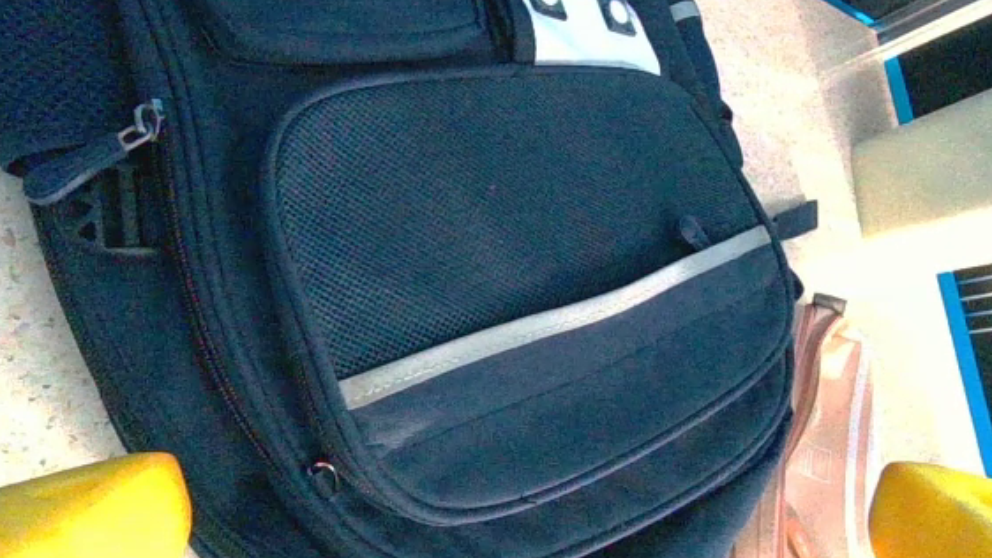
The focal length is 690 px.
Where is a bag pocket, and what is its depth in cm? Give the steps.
Pixel: (526, 263)
Opposite edges: (475, 73), (584, 483)
Size in the image = √((584 − 475)² + (483 − 73)²) = 424 px
True size ≈ 15.8 cm
Depth = focal length × true size ÷ size in the image = 690 × 15.8 ÷ 424 = 25.7 cm
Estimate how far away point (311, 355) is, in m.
0.199
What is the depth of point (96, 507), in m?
0.076
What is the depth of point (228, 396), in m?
0.205
